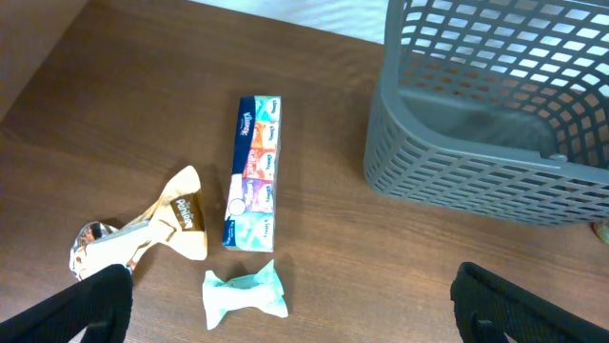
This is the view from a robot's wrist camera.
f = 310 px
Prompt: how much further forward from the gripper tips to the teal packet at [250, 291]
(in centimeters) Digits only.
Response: 24.4

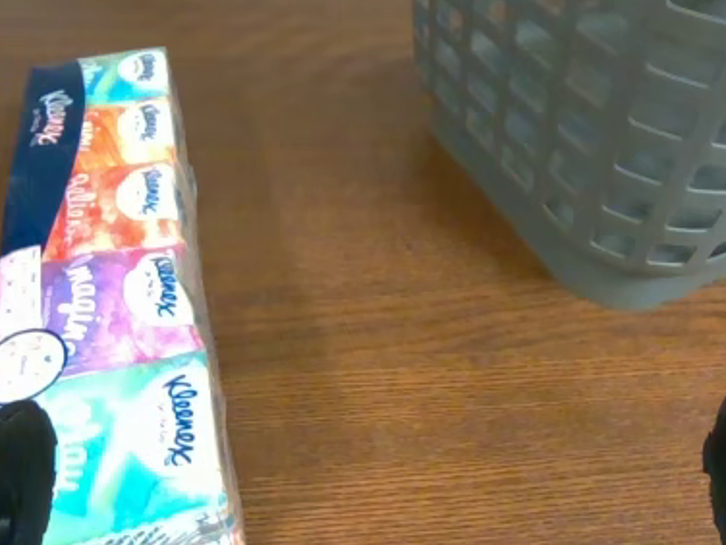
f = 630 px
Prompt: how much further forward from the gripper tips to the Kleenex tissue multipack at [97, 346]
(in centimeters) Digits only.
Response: 9.3

